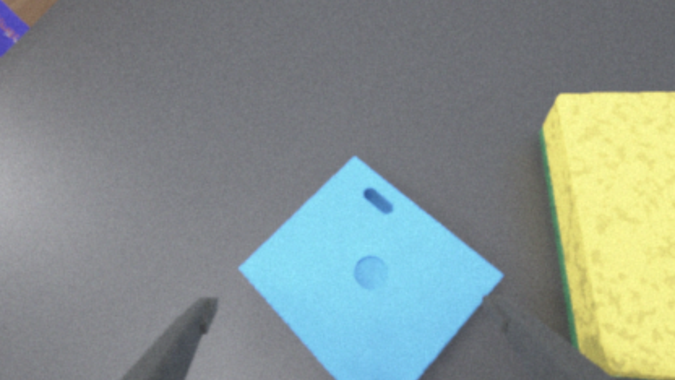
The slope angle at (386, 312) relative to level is 0°.
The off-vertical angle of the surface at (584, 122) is 90°.
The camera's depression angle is 65°.
